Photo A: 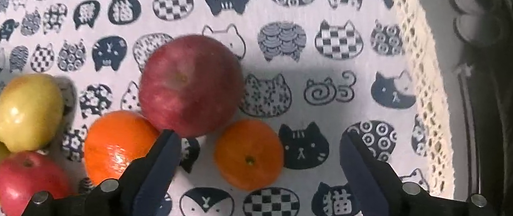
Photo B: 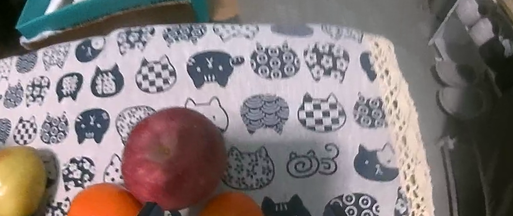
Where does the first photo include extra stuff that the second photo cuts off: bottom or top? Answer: Bottom
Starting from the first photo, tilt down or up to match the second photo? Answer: Up
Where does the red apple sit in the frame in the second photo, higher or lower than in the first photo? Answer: Lower
